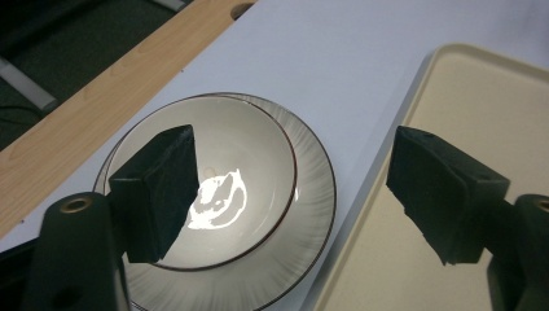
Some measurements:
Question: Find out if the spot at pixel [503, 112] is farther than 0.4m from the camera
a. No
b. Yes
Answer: a

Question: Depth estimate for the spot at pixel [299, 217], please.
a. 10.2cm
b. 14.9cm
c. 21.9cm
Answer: c

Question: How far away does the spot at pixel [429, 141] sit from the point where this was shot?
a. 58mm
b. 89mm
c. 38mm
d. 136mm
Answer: b

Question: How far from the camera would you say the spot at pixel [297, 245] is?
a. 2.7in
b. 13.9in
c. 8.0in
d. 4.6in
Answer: c

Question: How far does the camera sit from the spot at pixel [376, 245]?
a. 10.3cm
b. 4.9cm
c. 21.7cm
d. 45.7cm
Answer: c

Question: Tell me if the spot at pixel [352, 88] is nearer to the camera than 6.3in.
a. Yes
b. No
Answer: b

